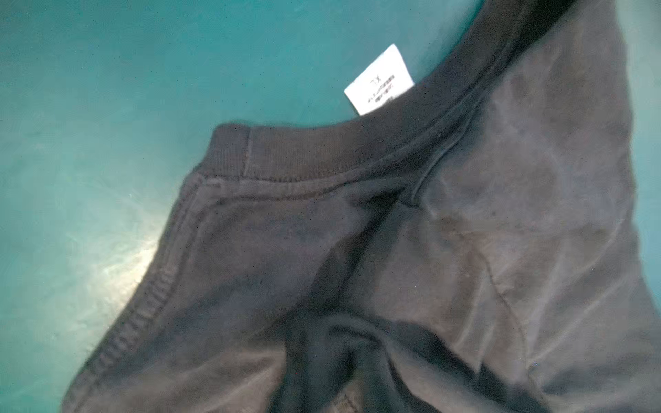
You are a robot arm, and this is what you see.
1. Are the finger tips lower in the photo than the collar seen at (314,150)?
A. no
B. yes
B.
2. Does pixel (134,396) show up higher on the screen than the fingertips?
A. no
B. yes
A.
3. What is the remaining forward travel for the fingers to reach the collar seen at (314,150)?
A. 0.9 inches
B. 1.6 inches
B.
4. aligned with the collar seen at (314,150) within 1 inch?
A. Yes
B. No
B.
